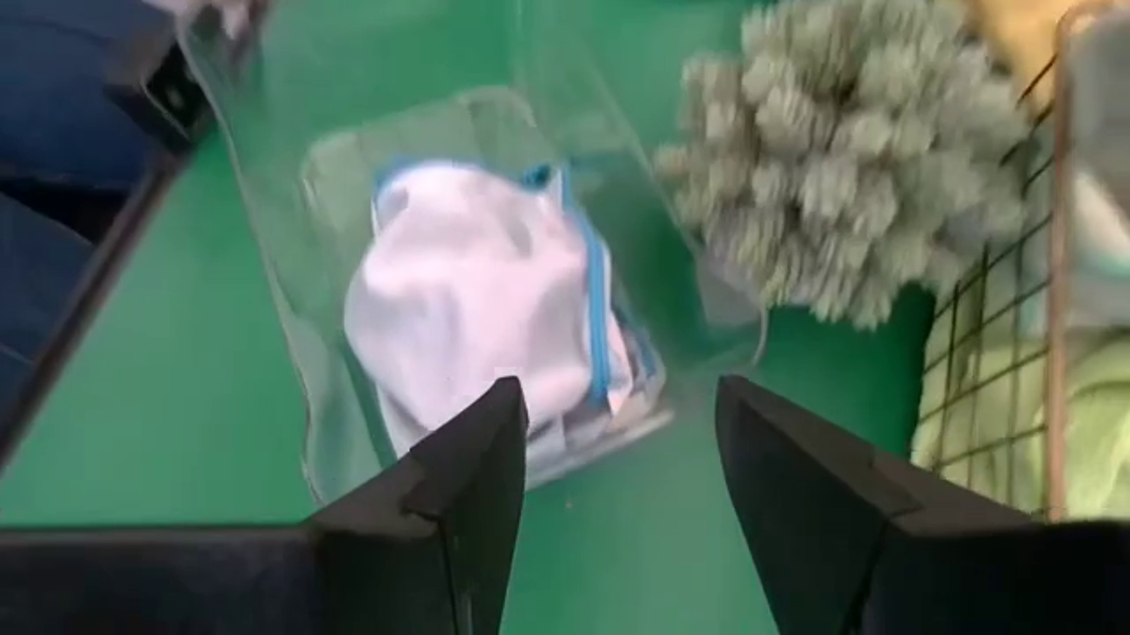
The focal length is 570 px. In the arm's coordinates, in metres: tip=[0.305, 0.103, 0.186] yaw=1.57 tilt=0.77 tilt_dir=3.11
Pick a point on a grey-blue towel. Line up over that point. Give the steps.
Grey-blue towel: at (472, 302)
Where the gripper would land: (576, 509)
Gap right in the picture ≈ -0.045 m
Gap up in the picture ≈ 0.072 m
Picture right, in the arm's axes = (cos(yaw), sin(yaw)) = (cos(1.57), sin(1.57)) = (0.001, 1.000)
Picture up, in the arm's axes = (-sin(yaw), cos(yaw)) = (-1.000, 0.001)
Move = gap right × picture right + gap up × picture up = -0.045 × (0.001, 1.000) + 0.072 × (-1.000, 0.001) = (-0.072, -0.045) m
Goal = tip + move = (0.305, 0.103) + (-0.072, -0.045) = (0.233, 0.058) m
Distance to move = √((-0.072)² + (-0.045)²) = 0.085 m
Lined up before moving (within 0.02 m)? 0.085 ≥ 0.02, so no
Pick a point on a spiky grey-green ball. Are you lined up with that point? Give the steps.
Spiky grey-green ball: at (864, 159)
Where the gripper would land: (576, 509)
Gap right in the picture ≈ 0.103 m
Gap up in the picture ≈ 0.113 m
Picture right, in the arm's axes = (cos(yaw), sin(yaw)) = (cos(1.57), sin(1.57)) = (0.001, 1.000)
Picture up, in the arm's axes = (-sin(yaw), cos(yaw)) = (-1.000, 0.001)
Move = gap right × picture right + gap up × picture up = 0.103 × (0.001, 1.000) + 0.113 × (-1.000, 0.001) = (-0.113, 0.103) m
Goal = tip + move = (0.305, 0.103) + (-0.113, 0.103) = (0.192, 0.206) m
Distance to move = √((-0.113)² + 0.103²) = 0.153 m
Lined up (within 0.02 m)? 0.153 ≥ 0.02, so no
